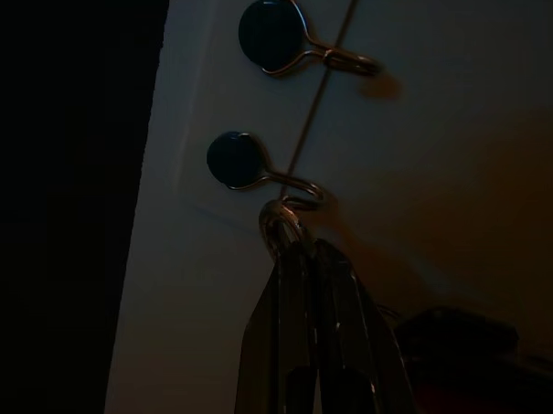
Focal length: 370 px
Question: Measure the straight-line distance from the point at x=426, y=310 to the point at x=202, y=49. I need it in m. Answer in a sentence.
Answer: The distance separating the point at x=426, y=310 and the point at x=202, y=49 is roughly 0.111m.

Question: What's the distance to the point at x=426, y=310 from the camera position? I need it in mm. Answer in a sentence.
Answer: The camera sees the point at x=426, y=310 at a depth of 114mm.

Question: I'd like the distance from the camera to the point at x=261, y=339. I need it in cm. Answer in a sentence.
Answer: The point at x=261, y=339 sits 7.2cm from the camera.

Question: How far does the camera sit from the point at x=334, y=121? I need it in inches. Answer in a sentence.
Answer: The camera is separated from the point at x=334, y=121 by 4.6in.

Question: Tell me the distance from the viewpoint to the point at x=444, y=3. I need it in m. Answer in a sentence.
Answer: In camera coordinates, the point at x=444, y=3 has a depth of 0.099m.

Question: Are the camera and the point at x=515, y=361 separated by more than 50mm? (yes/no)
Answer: Yes.

